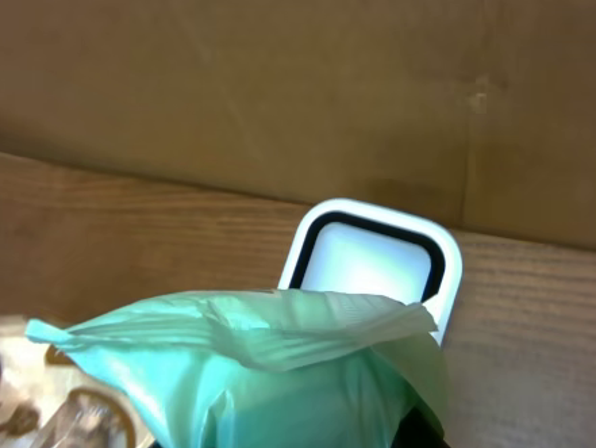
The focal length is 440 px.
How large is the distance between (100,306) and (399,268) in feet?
0.848

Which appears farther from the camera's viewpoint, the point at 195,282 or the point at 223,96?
the point at 195,282

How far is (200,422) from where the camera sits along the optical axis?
66mm

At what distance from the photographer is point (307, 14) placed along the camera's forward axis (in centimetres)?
19.9

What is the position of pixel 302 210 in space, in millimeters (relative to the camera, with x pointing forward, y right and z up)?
(345, 3, 11)

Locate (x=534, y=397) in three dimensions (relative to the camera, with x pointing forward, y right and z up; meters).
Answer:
(0.243, 0.133, -0.097)

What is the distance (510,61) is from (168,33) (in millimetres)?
175

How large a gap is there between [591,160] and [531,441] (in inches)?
5.96

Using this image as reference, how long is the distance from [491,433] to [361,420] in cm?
21.3

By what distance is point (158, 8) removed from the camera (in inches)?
8.94

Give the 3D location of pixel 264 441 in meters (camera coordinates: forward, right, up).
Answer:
(0.066, -0.005, -0.033)

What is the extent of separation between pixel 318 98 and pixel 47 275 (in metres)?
0.300

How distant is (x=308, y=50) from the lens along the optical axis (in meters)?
0.217

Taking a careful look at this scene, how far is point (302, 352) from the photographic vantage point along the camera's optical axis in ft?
0.239

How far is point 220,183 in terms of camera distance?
0.375 metres

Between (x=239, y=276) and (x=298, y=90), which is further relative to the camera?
(x=239, y=276)

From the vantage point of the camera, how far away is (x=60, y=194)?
17.20 inches

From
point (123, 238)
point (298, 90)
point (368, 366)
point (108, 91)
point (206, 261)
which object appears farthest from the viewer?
point (123, 238)

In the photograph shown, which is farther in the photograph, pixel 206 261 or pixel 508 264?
pixel 206 261

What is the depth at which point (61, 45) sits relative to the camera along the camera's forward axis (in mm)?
285

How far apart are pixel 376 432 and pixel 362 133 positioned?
0.209 metres

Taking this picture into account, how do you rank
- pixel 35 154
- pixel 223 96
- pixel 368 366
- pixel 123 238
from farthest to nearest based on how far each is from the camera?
1. pixel 35 154
2. pixel 123 238
3. pixel 223 96
4. pixel 368 366

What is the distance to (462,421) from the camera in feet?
0.811
